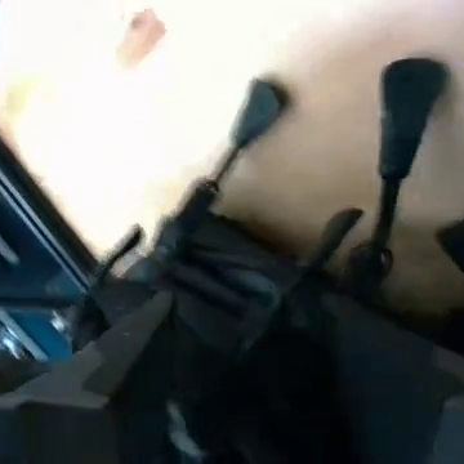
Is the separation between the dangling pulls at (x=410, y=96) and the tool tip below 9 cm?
Yes
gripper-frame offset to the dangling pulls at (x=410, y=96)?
4.0 cm to the right, 5.3 cm up, 1.3 cm forward
